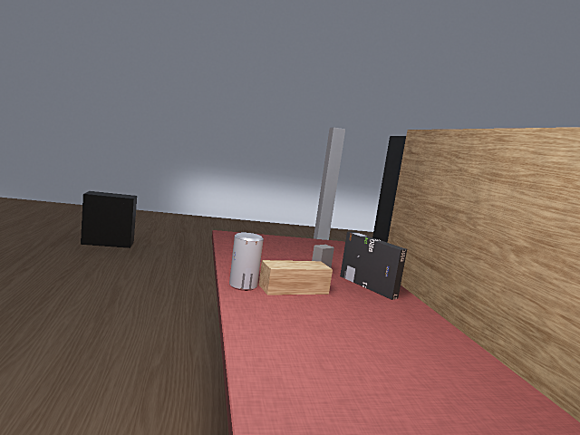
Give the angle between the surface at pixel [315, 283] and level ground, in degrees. 90
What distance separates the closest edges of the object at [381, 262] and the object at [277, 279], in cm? 11.6
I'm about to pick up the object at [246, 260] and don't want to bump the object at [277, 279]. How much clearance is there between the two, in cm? 0.7
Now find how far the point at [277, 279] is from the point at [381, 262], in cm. 27.7
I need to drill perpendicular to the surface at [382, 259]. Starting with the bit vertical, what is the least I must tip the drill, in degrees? 90
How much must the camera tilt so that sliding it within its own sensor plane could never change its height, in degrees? 80
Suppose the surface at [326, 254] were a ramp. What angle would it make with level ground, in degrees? 89
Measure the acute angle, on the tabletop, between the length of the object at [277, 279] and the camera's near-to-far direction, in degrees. 67
